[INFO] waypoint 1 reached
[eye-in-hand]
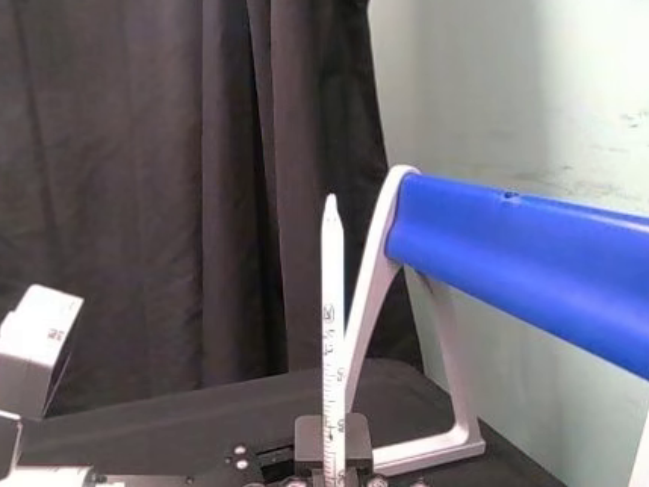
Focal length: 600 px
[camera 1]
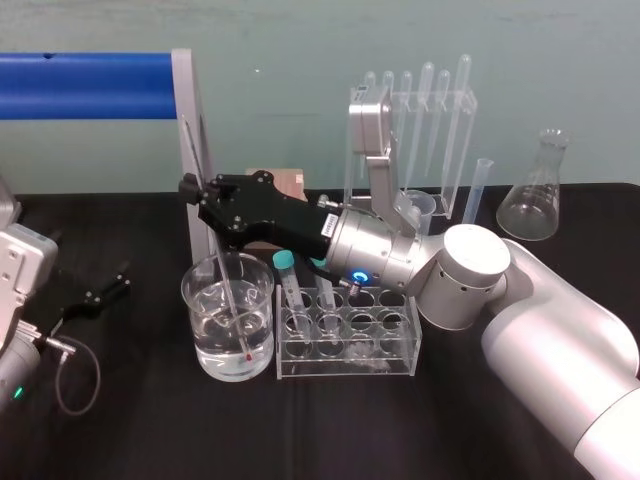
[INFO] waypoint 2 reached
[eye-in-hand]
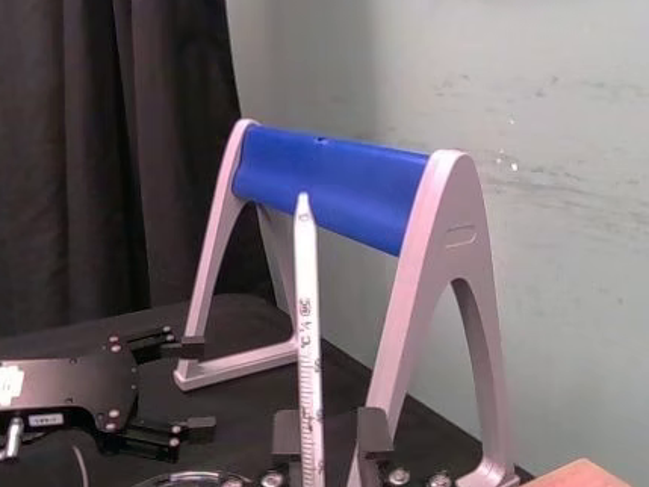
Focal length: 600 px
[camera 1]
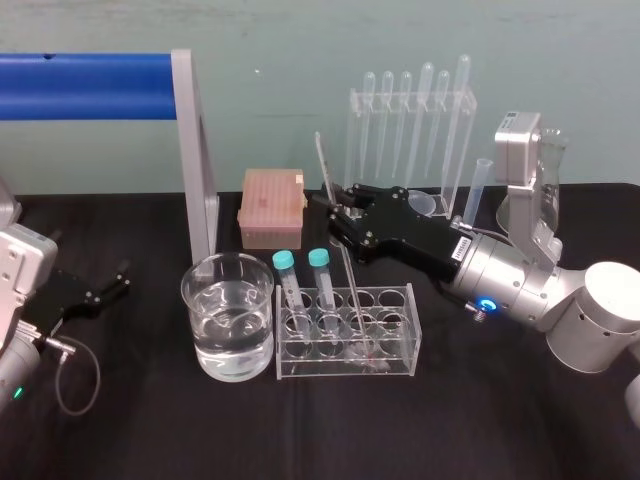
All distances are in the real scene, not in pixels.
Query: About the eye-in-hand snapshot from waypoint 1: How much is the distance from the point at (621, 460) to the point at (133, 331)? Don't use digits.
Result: Eight hundred fifty-eight millimetres.
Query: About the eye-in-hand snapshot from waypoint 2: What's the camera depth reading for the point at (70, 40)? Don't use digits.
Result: Nine hundred eighty-four millimetres.
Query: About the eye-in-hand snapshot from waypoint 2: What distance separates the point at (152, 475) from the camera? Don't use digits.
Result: Four hundred ninety-one millimetres.
